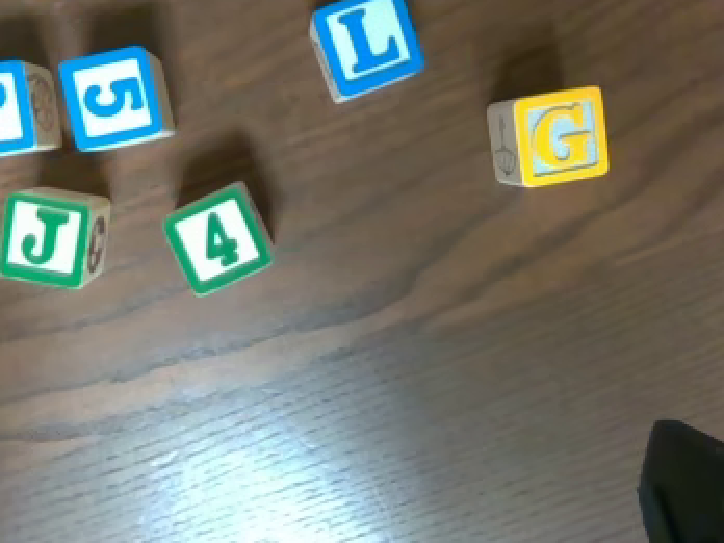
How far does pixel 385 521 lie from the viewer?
28.9 cm

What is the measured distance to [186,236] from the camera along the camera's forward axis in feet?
0.745

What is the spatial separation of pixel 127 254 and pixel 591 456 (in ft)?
0.678

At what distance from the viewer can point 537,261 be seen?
27.6cm

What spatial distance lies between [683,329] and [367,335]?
127 mm

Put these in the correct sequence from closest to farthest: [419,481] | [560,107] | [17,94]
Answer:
[17,94] → [560,107] → [419,481]

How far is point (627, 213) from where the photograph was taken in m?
0.277

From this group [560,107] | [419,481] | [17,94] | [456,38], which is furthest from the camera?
[419,481]

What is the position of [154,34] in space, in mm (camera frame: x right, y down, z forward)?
(-77, -89, 242)

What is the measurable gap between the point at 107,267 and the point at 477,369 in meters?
0.153

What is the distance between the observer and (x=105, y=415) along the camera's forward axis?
0.266 metres

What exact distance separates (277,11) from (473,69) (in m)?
0.077

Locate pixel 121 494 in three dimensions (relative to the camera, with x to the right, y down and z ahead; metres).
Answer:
(-0.100, 0.093, 0.273)

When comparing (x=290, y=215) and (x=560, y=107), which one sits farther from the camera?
(x=290, y=215)

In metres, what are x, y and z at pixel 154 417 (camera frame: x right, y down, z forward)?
(-0.085, 0.059, 0.269)

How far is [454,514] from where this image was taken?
0.292 m

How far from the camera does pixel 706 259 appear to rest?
284 millimetres

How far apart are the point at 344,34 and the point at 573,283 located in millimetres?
134

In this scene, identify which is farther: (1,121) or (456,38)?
(456,38)

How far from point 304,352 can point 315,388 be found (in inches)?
0.61

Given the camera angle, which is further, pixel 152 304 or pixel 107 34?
pixel 152 304

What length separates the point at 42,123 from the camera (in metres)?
0.221

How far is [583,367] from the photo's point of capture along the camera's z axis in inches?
11.27
